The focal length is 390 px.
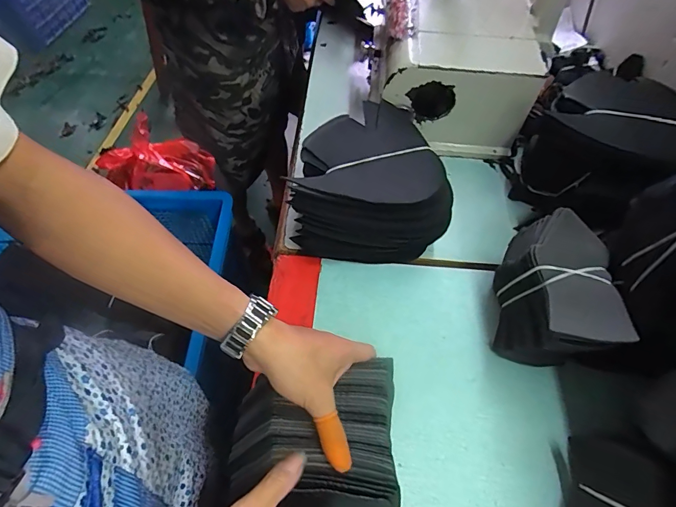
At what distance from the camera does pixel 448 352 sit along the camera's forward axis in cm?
45.6

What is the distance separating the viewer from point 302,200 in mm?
462

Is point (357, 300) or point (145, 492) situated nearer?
point (145, 492)

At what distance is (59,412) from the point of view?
27.5 cm

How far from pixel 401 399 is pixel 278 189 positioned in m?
1.142

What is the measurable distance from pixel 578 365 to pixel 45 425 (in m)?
0.509

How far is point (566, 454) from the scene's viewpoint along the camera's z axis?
39.4cm

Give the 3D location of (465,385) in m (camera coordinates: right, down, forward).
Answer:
(0.142, 0.148, 0.435)

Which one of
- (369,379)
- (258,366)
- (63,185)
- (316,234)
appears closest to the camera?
(63,185)

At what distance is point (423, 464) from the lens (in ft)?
1.263

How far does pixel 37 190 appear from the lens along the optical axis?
0.270m

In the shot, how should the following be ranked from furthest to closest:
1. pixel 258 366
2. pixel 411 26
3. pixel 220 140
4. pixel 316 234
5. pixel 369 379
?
pixel 220 140
pixel 411 26
pixel 316 234
pixel 369 379
pixel 258 366

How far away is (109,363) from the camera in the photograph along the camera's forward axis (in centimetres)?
36.8

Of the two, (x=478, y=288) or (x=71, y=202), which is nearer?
(x=71, y=202)

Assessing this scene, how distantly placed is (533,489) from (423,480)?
10.6 cm

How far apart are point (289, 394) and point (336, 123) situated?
365 mm

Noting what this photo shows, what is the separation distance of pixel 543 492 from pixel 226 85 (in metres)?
0.857

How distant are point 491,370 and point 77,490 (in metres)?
0.397

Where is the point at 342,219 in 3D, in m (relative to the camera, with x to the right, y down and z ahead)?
(0.005, -0.039, 0.461)

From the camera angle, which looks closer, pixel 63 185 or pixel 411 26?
pixel 63 185

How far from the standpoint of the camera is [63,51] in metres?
2.076

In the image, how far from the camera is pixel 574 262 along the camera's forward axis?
0.394 metres

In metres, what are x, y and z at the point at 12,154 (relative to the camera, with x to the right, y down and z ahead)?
(-0.219, -0.066, 0.261)
